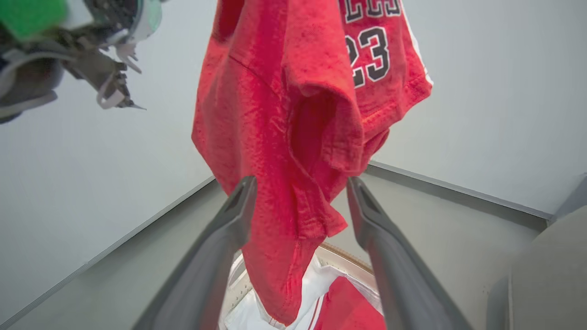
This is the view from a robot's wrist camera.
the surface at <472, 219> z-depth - 0.637 m
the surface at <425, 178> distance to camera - 0.684 m
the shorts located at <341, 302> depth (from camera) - 0.380 m
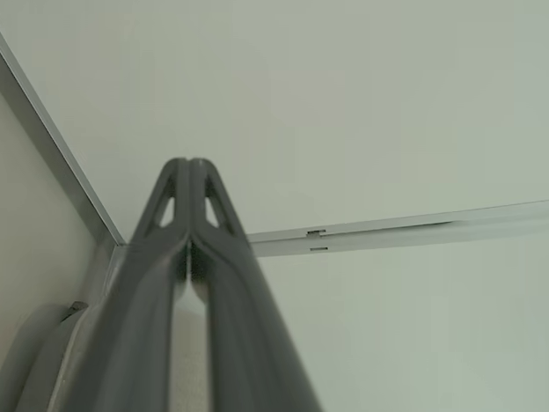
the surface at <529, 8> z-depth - 0.573 m
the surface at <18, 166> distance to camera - 0.678 m
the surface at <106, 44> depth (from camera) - 0.570 m
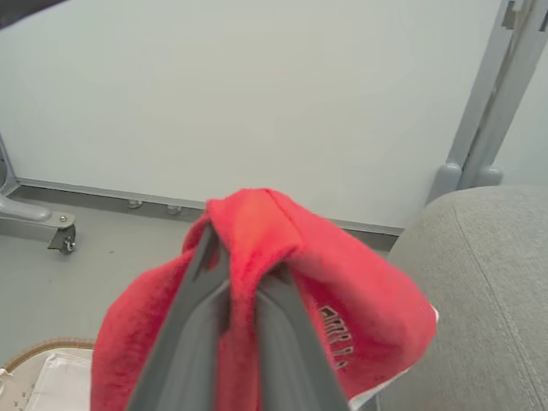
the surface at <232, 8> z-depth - 0.593 m
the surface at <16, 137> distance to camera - 0.776 m
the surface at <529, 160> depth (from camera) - 0.690 m
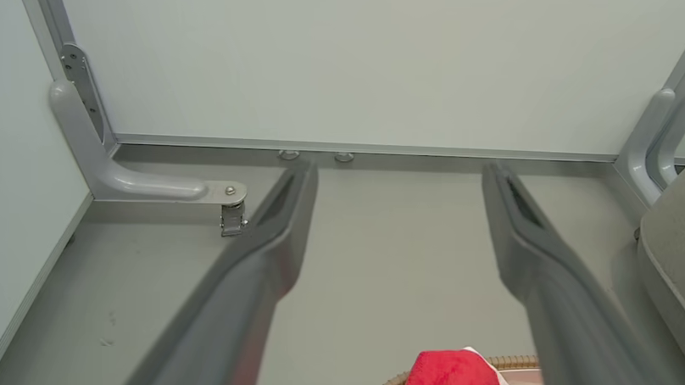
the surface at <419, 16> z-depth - 0.567 m
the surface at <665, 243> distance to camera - 0.516 m
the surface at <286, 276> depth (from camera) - 0.089 m
